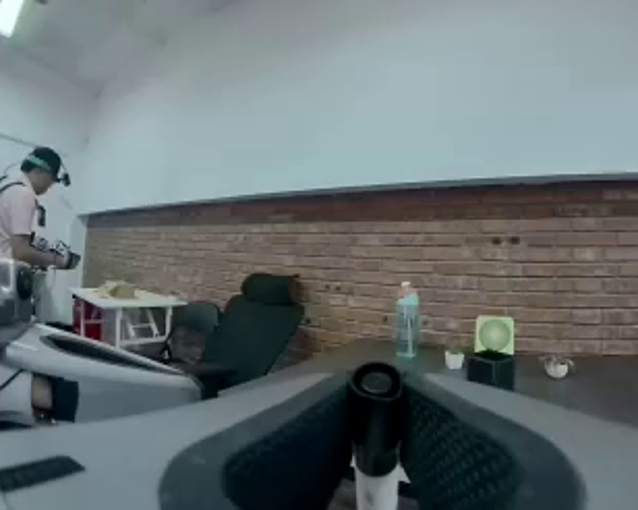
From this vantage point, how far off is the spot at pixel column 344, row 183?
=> About 1.394 m from the camera.
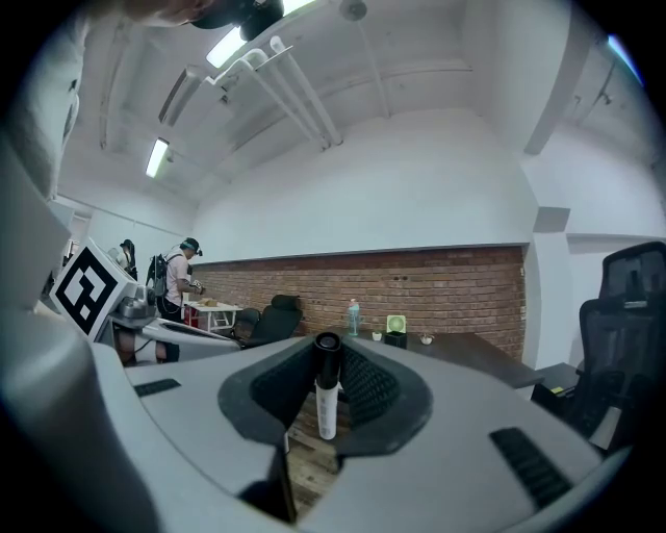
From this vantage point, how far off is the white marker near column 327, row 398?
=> About 0.100 m from the camera.
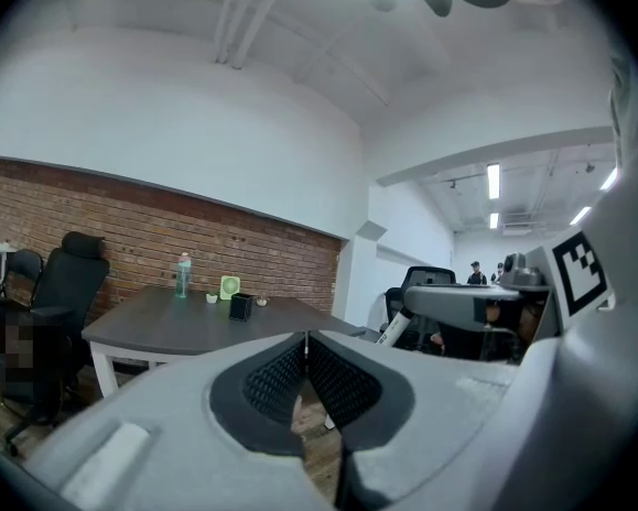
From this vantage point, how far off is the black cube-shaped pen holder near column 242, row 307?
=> About 0.745 m from the camera.
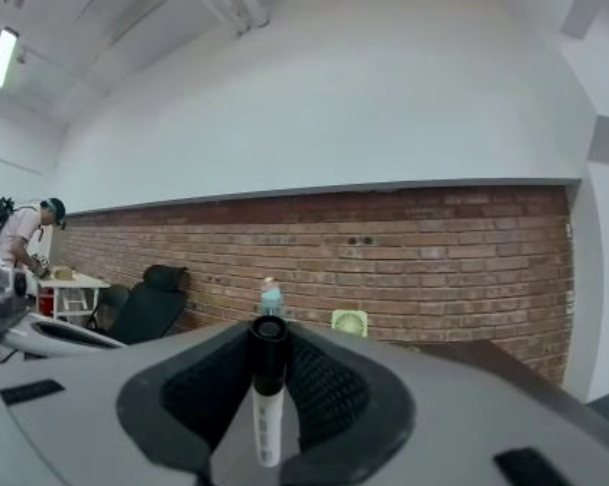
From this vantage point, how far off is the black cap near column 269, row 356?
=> About 0.100 m from the camera.
